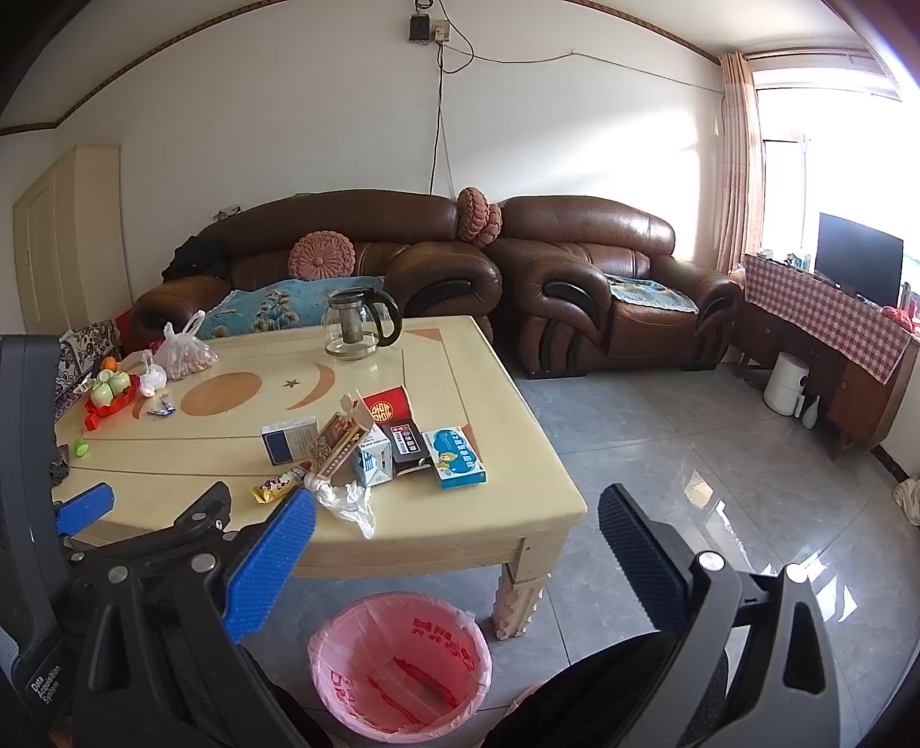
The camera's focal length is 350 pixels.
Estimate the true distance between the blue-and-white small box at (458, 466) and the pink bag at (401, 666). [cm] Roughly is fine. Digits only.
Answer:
51
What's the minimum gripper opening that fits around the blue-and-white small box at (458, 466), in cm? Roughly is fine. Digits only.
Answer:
6
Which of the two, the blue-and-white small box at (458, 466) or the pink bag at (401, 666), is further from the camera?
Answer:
pink bag
